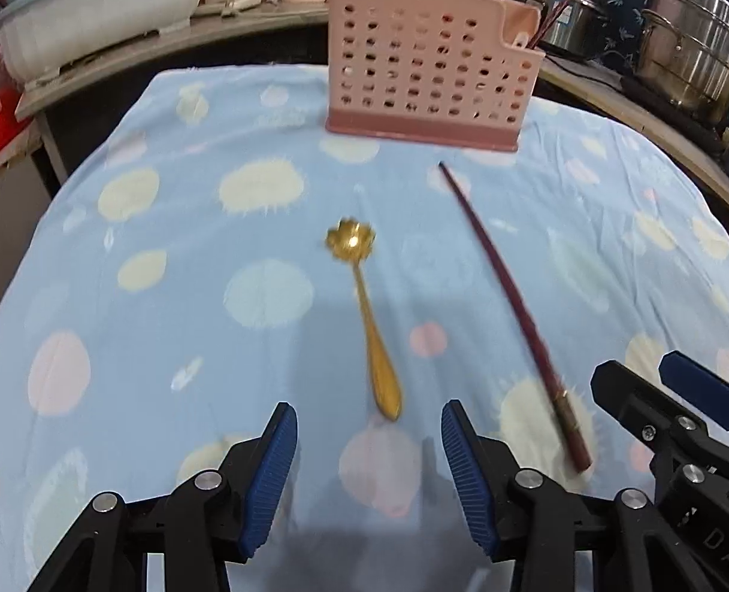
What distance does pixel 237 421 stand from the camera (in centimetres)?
14.5

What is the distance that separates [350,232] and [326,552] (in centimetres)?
16.4

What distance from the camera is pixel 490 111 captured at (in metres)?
0.29

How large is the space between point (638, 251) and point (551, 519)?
0.27 m

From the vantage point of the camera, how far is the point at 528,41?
261 mm

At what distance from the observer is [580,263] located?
8.80 inches

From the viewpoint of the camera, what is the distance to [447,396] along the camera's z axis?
159 millimetres

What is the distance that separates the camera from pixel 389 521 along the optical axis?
123 millimetres

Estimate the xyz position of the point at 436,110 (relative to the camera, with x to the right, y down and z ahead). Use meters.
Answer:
(0.063, -0.163, 0.290)

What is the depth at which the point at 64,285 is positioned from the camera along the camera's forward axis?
178mm

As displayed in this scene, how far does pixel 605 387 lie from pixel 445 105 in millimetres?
262

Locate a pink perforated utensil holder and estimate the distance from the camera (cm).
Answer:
[427,55], 24.8 cm

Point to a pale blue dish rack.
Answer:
[104, 2]

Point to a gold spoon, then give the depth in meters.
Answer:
(366, 319), 0.184 meters

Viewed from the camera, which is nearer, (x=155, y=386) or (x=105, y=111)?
(x=155, y=386)

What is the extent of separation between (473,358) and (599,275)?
5.00 inches

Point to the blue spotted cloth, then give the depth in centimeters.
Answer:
(185,296), 18.3 centimeters

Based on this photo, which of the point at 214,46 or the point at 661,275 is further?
the point at 214,46

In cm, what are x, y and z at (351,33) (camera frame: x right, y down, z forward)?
(-1.0, -21.0, 24.1)

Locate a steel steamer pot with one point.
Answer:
(695, 49)

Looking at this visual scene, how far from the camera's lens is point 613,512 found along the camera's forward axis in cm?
5.8
